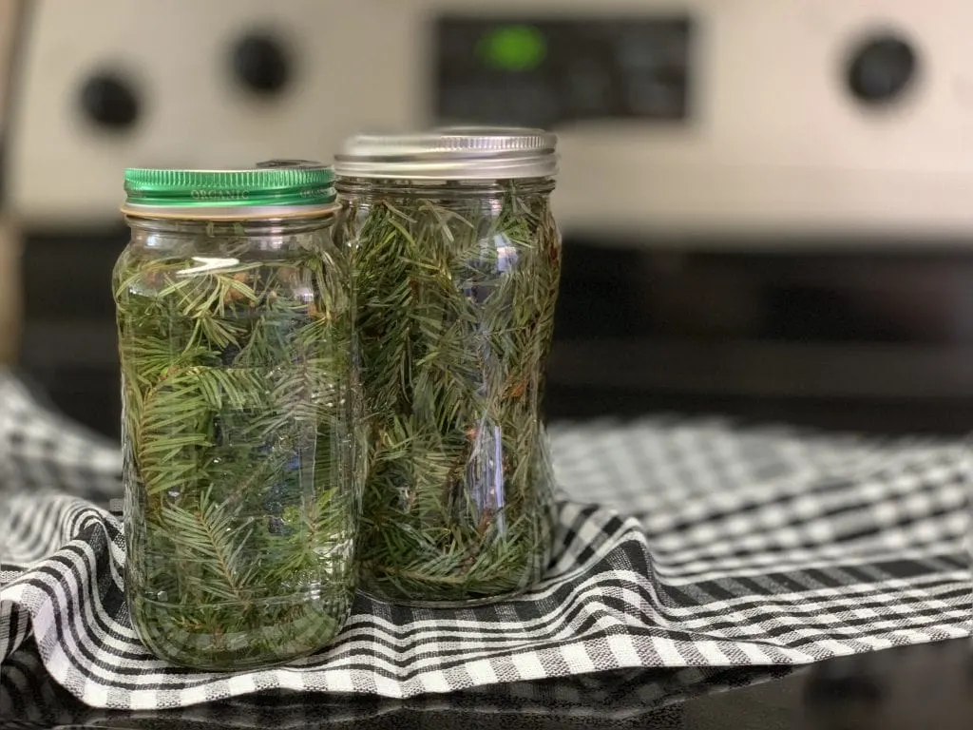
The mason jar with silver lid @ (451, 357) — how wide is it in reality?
Best guess: 7.5 centimetres.
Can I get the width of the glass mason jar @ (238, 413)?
8.8 centimetres wide.
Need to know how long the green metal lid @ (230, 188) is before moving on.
Approximately 7.5 centimetres.
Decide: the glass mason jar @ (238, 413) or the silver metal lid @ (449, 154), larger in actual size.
The glass mason jar, by longest dimension.
